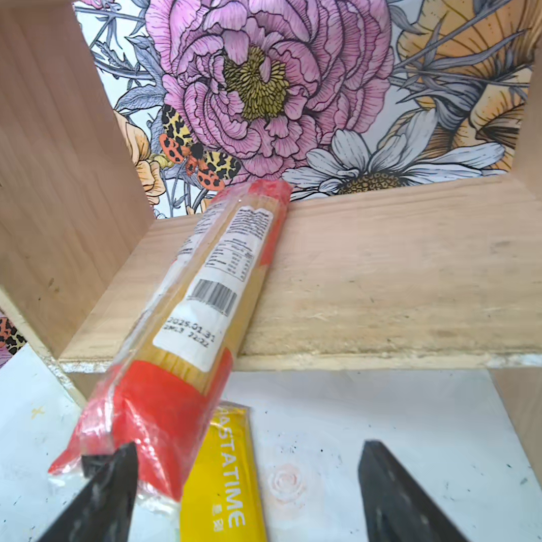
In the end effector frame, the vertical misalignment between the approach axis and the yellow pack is 25.2cm down.
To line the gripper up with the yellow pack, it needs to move 2.2cm left.
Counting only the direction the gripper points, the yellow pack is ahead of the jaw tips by 11.8cm.
